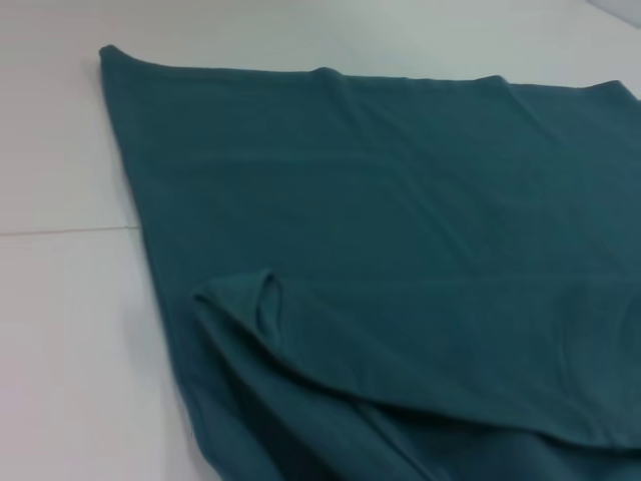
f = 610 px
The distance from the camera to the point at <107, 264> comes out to 29.1 cm.
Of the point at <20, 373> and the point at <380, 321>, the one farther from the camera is the point at <380, 321>.
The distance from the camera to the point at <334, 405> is 24.9 cm.
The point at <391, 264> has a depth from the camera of 33.4 cm.
